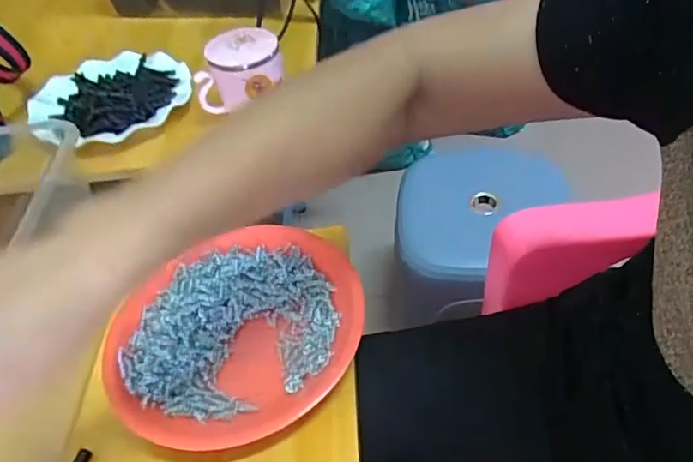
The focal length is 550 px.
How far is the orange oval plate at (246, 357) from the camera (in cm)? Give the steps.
Edge pixels: (105, 337), (360, 337)
Actual span ≈ 20.4 cm
Span in pixels = 360 - 105 = 255 px
Distance from the camera = focal length × actual span / span in pixels = 550 × 20.4 / 255 = 44.0 cm
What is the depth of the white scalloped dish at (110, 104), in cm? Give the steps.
Edge pixels: (28, 121), (192, 75)
Actual span ≈ 21.0 cm
Span in pixels = √((192 - 28)² + (121 - 75)²) = 170 px
Distance from the camera = focal length × actual span / span in pixels = 550 × 21.0 / 170 = 67.9 cm
